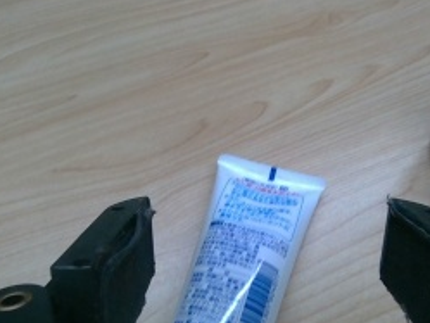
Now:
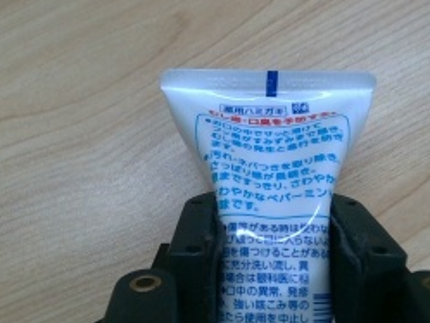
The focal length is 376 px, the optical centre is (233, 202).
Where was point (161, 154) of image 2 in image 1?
[183, 196]
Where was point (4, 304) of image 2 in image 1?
hidden
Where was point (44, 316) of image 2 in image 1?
hidden
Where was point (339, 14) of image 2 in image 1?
[298, 127]
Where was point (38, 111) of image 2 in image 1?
[109, 166]
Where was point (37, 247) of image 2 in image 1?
hidden
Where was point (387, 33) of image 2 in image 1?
[326, 139]
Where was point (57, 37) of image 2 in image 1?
[127, 126]
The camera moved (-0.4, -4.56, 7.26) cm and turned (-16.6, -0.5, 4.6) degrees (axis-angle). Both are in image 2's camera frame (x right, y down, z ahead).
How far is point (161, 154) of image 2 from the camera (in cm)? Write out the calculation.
Match in image 1: (183, 196)
Lens distortion: small
With the camera's turn undone = (183, 196) rotated by (16.6, 0.5, -4.6) degrees = (179, 88)
Shift in y = 88 - 154 = -66 px
Pixels from centre = 88 - 202 = -114 px
Depth = (focal length × move down - pixels from centre × move ahead) / shift = (376 × (-4.56) - (-114) × 7.26) / (-66) = (-1714.56 - (-827.64)) / (-66) = -886.92 / (-66) = 13.4 cm
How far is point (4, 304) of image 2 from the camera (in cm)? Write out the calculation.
Match in image 1: hidden, so can't triangulate
Depth ≈ 12.6 cm
